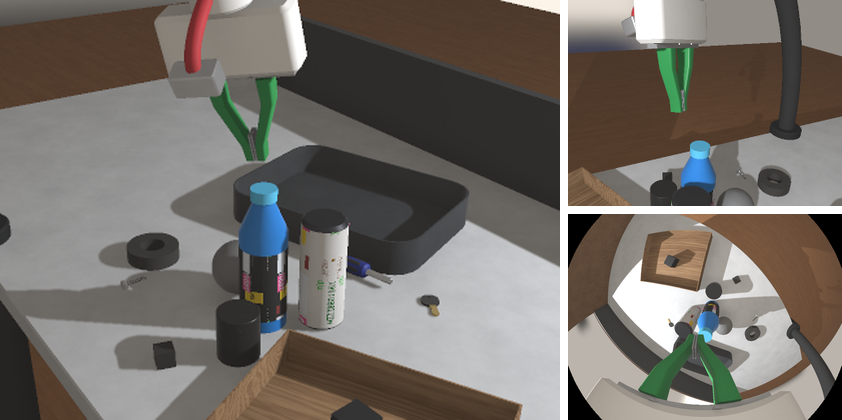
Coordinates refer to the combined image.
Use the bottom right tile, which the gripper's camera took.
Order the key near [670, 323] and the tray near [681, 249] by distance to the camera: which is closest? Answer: The tray
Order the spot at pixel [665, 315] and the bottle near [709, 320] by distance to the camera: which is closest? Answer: The bottle near [709, 320]
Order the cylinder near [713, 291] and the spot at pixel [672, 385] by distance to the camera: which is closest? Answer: The cylinder near [713, 291]
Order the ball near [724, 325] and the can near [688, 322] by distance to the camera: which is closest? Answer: The can
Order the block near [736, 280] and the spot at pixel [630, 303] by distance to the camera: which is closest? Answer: The block near [736, 280]
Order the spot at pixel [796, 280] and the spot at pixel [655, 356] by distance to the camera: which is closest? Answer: The spot at pixel [655, 356]
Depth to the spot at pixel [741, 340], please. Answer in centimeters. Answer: 37.8 centimetres
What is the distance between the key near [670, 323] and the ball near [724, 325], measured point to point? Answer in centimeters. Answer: 24.8 centimetres
